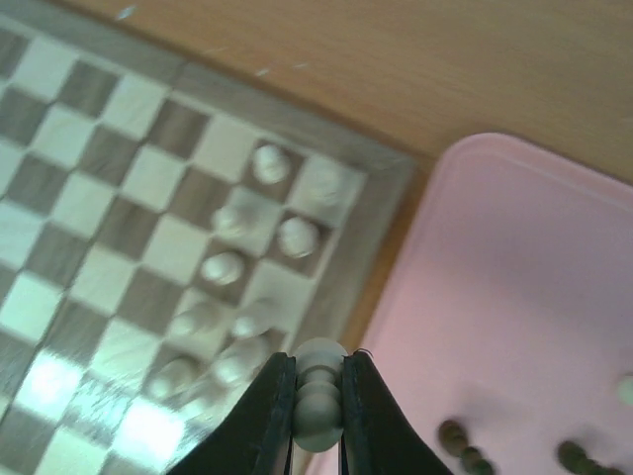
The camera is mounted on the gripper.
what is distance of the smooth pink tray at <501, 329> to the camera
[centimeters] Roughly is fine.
about 23 cm

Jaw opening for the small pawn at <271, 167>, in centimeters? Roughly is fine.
about 2 cm

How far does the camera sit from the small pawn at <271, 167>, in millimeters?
about 208 mm

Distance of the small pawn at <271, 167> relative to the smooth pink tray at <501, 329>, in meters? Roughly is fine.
about 0.16 m

